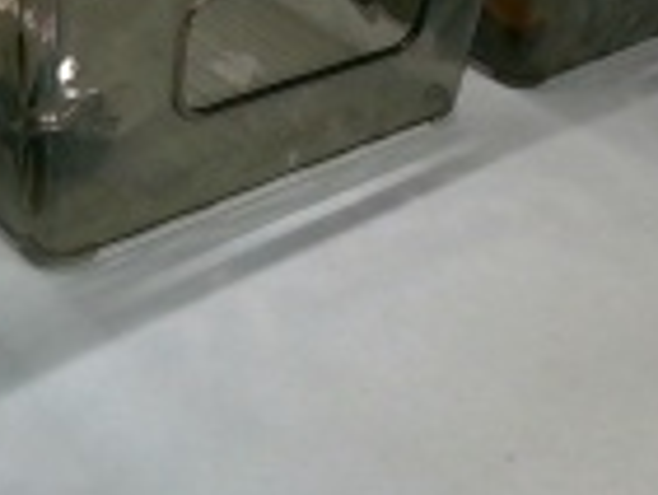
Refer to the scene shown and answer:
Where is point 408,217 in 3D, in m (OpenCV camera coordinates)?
(0.020, -0.008, 0.273)

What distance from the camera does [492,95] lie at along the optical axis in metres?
0.336

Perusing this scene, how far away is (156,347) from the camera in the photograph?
217 mm

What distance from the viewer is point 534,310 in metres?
0.250

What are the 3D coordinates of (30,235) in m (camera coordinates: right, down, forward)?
(-0.068, -0.003, 0.227)

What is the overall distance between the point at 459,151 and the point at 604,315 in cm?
7.5

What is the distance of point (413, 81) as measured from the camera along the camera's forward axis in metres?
0.292

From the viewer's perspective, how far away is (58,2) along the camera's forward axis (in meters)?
0.191

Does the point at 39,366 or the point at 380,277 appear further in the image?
the point at 380,277

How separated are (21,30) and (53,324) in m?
0.063

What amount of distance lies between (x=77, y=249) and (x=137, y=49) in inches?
1.99

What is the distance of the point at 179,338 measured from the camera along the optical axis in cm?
22.1

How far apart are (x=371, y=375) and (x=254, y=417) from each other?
3.0 centimetres

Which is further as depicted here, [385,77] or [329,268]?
[385,77]

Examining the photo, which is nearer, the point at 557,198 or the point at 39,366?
the point at 39,366

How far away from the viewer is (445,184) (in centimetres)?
28.8

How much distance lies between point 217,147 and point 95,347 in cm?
6.0

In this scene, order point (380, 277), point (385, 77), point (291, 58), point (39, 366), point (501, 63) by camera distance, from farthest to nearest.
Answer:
1. point (501, 63)
2. point (291, 58)
3. point (385, 77)
4. point (380, 277)
5. point (39, 366)

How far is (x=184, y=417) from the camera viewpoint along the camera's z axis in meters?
0.203

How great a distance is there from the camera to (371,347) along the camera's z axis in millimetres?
229

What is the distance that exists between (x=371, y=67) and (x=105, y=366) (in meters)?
0.113

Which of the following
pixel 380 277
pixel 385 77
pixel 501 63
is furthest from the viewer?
pixel 501 63

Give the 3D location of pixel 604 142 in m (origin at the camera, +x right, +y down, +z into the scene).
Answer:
(0.085, -0.032, 0.323)
